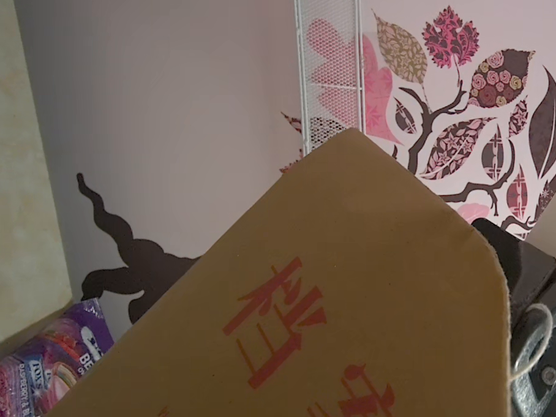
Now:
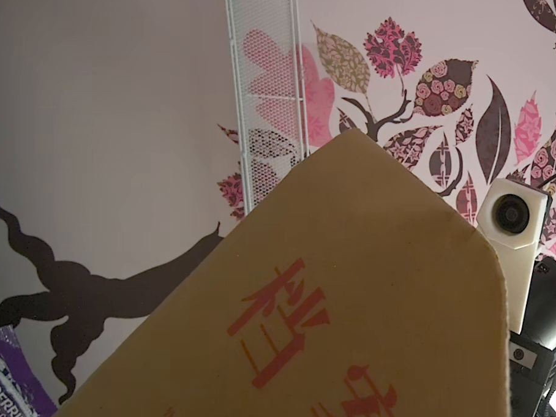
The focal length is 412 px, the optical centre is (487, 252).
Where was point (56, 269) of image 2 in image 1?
[134, 246]
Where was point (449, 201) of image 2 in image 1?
[500, 194]
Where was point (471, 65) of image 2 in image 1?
[528, 55]
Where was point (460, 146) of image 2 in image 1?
[513, 138]
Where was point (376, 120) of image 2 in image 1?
[431, 110]
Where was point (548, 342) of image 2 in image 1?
moved
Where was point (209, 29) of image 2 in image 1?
[276, 18]
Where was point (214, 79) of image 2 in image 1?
[280, 68]
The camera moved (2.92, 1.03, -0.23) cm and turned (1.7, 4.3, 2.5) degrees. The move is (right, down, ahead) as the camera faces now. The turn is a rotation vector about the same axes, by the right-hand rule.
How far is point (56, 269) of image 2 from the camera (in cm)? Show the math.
In image 1: (134, 246)
Lens distortion: small
With the camera's turn undone = (134, 246) rotated by (-1.7, -4.3, -2.5) degrees = (77, 275)
Shift in x = 77 − 56 = 21 px
Pixels from centre = 77 − 487 = -410 px
Depth = (focal length × move right − pixels from centre × move ahead) ÷ shift = (412 × 2.92 − (-410) × (-0.23)) ÷ 21 = (1203.04 − 94.3) ÷ 21 = 1108.74 ÷ 21 = 52.8 cm
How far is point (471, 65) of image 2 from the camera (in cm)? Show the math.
In image 1: (528, 55)
Lens distortion: small, but non-square pixels can throw off triangulation
Depth ≈ 68.8 cm
